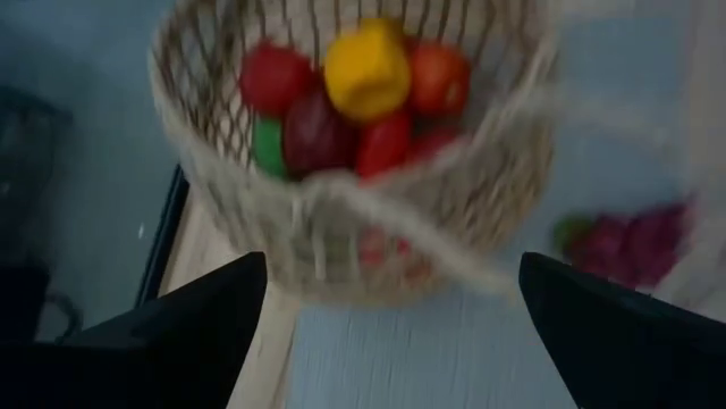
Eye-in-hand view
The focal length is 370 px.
need width of the produce at x=363, y=92
Answer in inches. Leave out the unit.
=> 3.1
